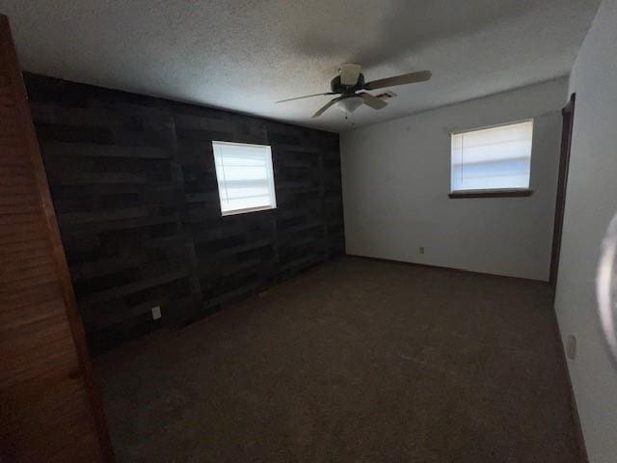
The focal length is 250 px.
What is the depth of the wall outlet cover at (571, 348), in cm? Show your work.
Opposite edges: (570, 334), (570, 359)
Physical size: about 15.1 cm
Size in the image = 359 - 334 = 25 px
Depth = focal length * physical size / size in the image = 250 * 15.1 / 25 = 151.0 cm
